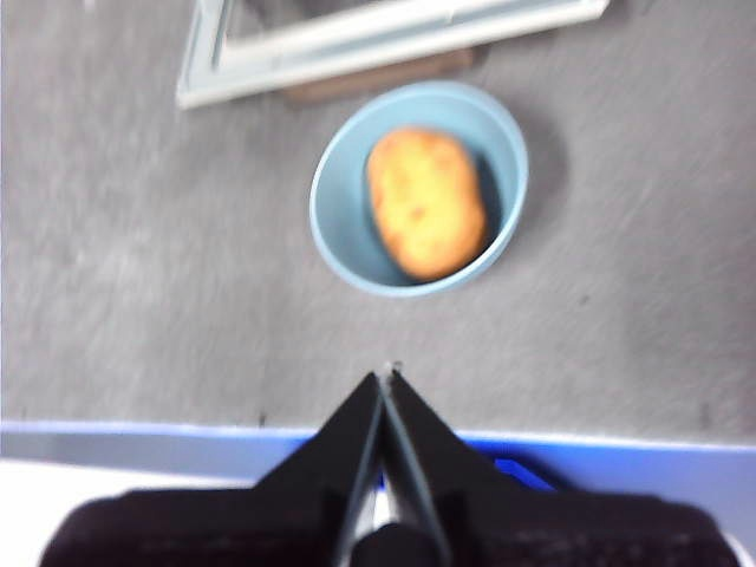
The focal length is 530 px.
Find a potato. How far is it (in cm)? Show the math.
Position in the image: (429, 213)
Edges: (374, 212), (479, 190)
Apparent span = √((479 − 374)² + (212 − 190)²) = 107 px
Actual span ≈ 5.7 cm
Depth = focal length × actual span / apparent span = 530 × 5.7 / 107 = 28.2 cm
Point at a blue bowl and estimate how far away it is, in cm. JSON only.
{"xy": [455, 109], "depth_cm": 29.4}
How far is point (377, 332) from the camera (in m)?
0.327
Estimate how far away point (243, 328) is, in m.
0.362
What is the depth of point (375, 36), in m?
0.363
